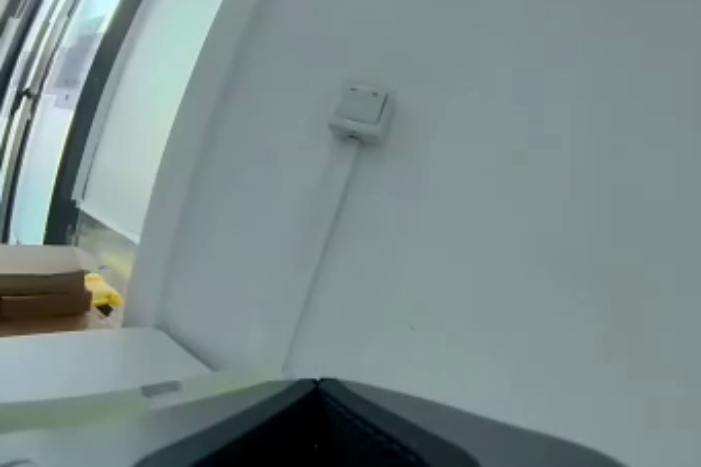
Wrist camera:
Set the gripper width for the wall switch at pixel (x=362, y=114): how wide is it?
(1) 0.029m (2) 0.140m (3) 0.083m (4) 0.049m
3
